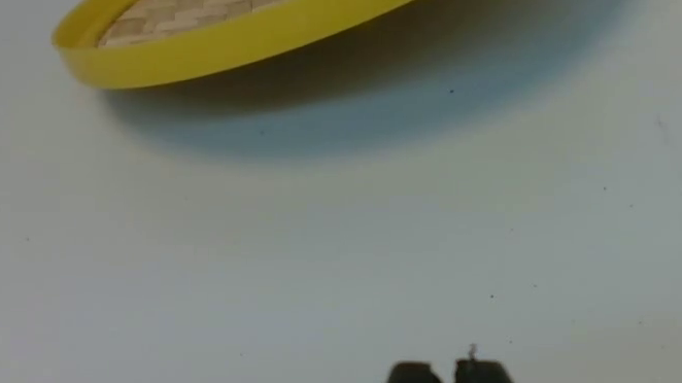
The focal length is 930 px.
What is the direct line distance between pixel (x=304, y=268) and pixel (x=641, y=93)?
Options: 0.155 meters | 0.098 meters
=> 0.155 meters
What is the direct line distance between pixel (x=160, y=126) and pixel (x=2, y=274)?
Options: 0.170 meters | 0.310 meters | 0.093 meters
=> 0.093 meters
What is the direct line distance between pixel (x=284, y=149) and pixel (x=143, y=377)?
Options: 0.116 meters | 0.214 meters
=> 0.116 meters
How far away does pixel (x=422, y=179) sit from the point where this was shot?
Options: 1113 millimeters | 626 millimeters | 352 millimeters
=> 352 millimeters
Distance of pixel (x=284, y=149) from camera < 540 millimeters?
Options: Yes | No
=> Yes
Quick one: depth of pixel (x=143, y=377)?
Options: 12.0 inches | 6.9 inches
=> 12.0 inches
